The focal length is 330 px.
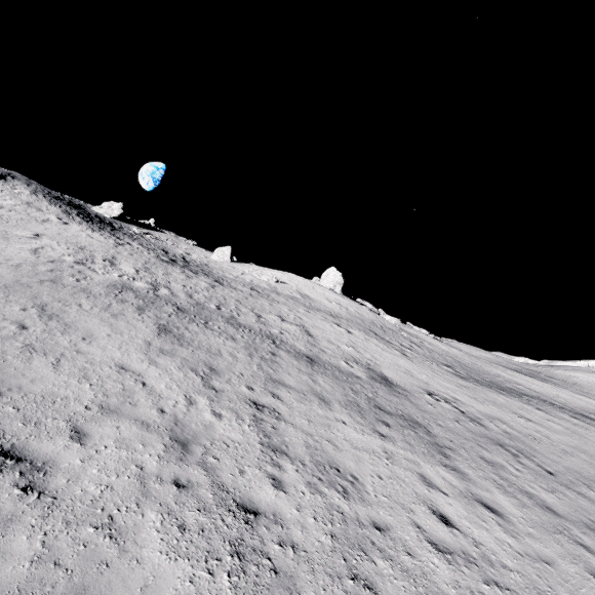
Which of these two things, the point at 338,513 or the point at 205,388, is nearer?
the point at 338,513

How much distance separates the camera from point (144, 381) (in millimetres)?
9410

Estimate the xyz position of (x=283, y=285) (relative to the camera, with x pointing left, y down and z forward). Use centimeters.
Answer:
(150, -123, 3763)

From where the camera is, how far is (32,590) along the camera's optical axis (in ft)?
12.6

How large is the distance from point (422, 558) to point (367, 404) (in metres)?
6.70

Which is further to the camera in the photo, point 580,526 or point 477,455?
point 477,455

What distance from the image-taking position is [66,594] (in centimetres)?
391

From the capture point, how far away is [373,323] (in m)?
34.4

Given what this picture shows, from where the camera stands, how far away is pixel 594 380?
5199cm

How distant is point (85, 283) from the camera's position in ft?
53.3

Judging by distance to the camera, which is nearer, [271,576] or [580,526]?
[271,576]

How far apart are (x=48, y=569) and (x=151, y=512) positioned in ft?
4.78

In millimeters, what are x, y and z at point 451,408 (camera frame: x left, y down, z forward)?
(-7452, 5397, 15395)

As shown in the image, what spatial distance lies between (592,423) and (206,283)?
29.8 metres

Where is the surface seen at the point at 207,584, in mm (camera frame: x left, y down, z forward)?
(1255, 4046, 4521)

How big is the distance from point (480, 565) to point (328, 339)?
50.3 ft

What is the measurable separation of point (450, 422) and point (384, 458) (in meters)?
5.95

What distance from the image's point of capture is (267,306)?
2538 centimetres

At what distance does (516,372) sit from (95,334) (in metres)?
44.1

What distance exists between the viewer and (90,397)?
791 centimetres

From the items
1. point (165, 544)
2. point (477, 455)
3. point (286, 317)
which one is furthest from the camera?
point (286, 317)

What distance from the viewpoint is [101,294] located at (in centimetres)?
1542

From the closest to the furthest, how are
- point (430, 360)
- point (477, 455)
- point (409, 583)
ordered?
point (409, 583), point (477, 455), point (430, 360)
